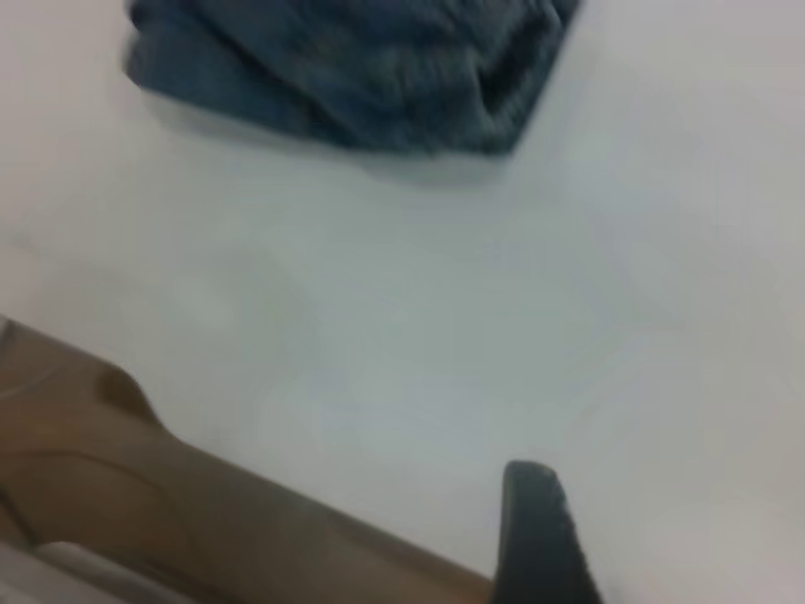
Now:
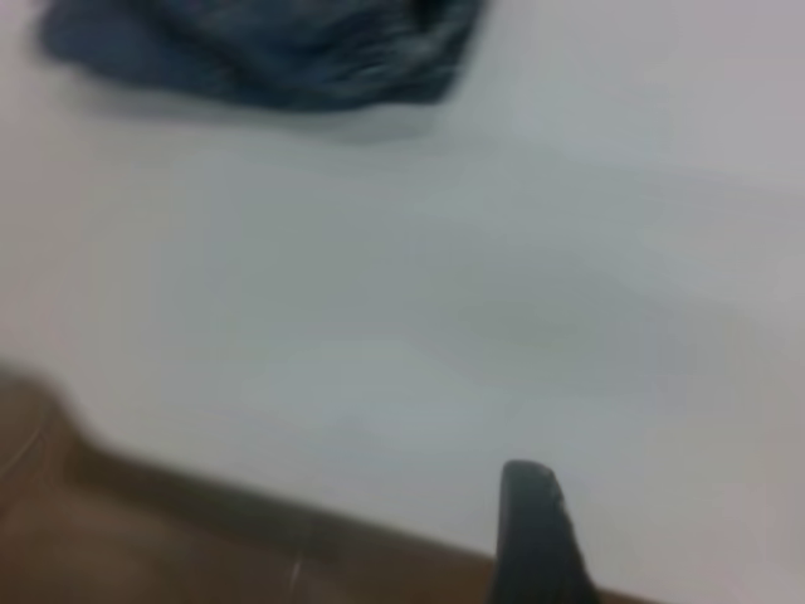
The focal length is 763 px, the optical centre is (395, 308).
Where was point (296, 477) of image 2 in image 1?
[332, 496]
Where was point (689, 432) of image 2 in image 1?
[694, 500]
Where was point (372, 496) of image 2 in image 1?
[400, 522]
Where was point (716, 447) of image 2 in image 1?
[716, 517]
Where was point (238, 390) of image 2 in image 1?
[286, 408]
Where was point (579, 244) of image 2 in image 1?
[616, 309]
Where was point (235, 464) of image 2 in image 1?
[279, 477]
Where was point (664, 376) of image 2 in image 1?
[678, 445]
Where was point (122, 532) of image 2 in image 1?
[173, 527]
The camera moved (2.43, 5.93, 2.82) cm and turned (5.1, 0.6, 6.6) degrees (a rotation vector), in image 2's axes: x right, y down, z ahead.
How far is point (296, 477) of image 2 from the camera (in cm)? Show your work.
In image 1: (332, 496)
Lens distortion: small
Corrected for the turn = (332, 496) rotated by (-5.1, -0.6, -6.6) degrees = (349, 577)
Parallax in y = 577 - 477 = 100 px
Pixels from centre = 577 - 308 = 269 px
Depth = (focal length * move down - pixels from centre * move ahead) / parallax = (763 * 5.93 - 269 * 2.82) / 100 = (4524.59 - 758.58) / 100 = 3766.01 / 100 = 37.7 cm
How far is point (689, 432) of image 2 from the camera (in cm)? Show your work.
In image 1: (694, 500)
Lens distortion: small
Corrected for the turn = (694, 500) rotated by (-5.1, -0.6, -6.6) degrees = (717, 537)
Parallax in y = 537 - 432 = 105 px
Pixels from centre = 537 - 308 = 229 px
Depth = (focal length * move down - pixels from centre * move ahead) / parallax = (763 * 5.93 - 229 * 2.82) / 105 = (4524.59 - 645.78) / 105 = 3878.81 / 105 = 36.9 cm
